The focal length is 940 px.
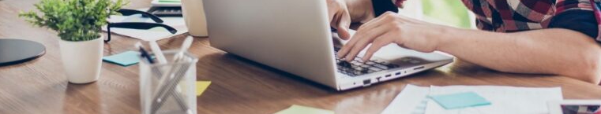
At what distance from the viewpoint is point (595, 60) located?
144 cm

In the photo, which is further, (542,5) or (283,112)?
(542,5)

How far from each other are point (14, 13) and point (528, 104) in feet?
3.78

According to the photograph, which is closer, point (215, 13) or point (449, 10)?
point (215, 13)

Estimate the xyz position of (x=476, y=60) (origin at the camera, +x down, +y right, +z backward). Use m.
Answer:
(0.01, 0.27, -1.46)

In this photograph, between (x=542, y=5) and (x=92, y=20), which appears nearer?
(x=92, y=20)

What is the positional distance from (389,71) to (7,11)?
3.12ft

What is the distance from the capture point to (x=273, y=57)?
145 centimetres

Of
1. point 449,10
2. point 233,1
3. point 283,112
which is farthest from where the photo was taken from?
point 449,10

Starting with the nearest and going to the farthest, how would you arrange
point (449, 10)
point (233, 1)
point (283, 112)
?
point (283, 112) → point (233, 1) → point (449, 10)

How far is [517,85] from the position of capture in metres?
1.37

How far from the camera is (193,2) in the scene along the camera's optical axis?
173 cm

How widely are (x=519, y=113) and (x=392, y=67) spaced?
0.91 feet

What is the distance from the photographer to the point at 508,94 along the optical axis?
51.6 inches

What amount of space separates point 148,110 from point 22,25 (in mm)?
763

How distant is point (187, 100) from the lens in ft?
3.87

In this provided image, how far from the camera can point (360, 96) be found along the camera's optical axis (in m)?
1.31

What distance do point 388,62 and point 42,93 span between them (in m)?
0.52

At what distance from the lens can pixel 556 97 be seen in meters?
1.30

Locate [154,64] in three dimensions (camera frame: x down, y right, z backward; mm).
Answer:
(9, -176, -1145)

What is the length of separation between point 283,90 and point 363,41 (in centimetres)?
17

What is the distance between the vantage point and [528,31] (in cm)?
147

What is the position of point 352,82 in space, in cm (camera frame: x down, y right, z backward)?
(4, 7, -134)
